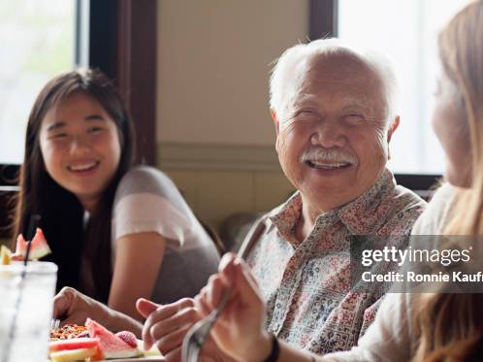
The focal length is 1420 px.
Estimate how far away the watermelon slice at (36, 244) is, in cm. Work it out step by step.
Edges: (12, 253), (50, 253)
Physical size ≈ 4.1 cm
Size in the image = 50 − 12 = 38 px
Depth = focal length × physical size / size in the image = 1420 × 4.1 / 38 = 153.2 cm
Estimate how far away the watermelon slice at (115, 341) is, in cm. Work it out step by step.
Edges: (88, 335), (139, 352)
Physical size ≈ 5.7 cm
Size in the image = √((139 − 88)² + (352 − 335)²) = 54 px
Depth = focal length × physical size / size in the image = 1420 × 5.7 / 54 = 149.9 cm
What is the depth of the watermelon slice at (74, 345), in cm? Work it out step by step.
Edges: (49, 346), (99, 342)
Physical size ≈ 5.3 cm
Size in the image = √((99 − 49)² + (346 − 342)²) = 50 px
Depth = focal length × physical size / size in the image = 1420 × 5.3 / 50 = 150.5 cm
